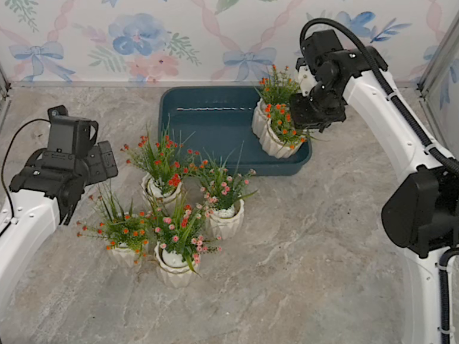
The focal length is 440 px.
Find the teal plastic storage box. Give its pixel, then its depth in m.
(214, 123), 1.153 m
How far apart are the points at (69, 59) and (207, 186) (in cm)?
57.5
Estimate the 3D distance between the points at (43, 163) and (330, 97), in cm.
48.6
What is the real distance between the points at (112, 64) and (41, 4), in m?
0.242
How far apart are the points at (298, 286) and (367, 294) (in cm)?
13.6
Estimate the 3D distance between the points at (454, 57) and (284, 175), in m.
0.557
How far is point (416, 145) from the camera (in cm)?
59.3
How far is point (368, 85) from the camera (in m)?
0.658
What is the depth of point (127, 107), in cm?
118.5
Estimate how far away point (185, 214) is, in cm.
80.2
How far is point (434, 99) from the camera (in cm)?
125.0
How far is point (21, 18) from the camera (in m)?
1.108
